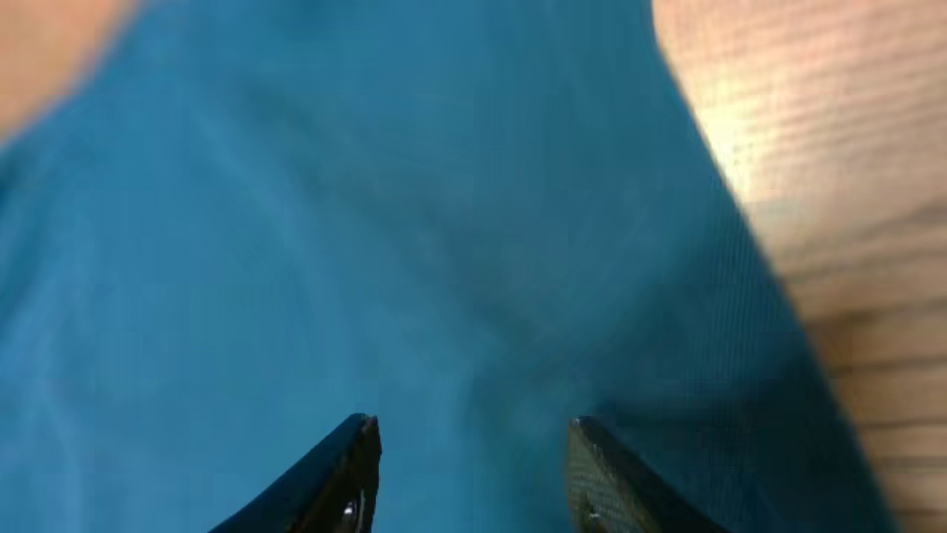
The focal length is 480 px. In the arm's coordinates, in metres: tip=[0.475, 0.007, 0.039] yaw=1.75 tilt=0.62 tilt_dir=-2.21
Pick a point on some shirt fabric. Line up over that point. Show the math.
Shirt fabric: pixel (370, 222)
Going straight down, the gripper lands at: (542, 388)
Offset right in the image ~ -0.062 m
Offset up in the image ~ 0.050 m
Image right, in the arm's axes = (cos(yaw), sin(yaw)) = (cos(1.75), sin(1.75)) = (-0.178, 0.984)
Image up, in the arm's axes = (-sin(yaw), cos(yaw)) = (-0.984, -0.178)
Move = offset right * image right + offset up * image up = -0.062 * (-0.178, 0.984) + 0.050 * (-0.984, -0.178) = (-0.038, -0.070) m
Goal = tip + move = (0.475, 0.007) + (-0.038, -0.070) = (0.437, -0.063) m
Length of the move = sqrt((-0.038)**2 + (-0.070)**2) = 0.080 m
Lined up to begin with (within 0.02 m)? 0.080 >= 0.02, so no
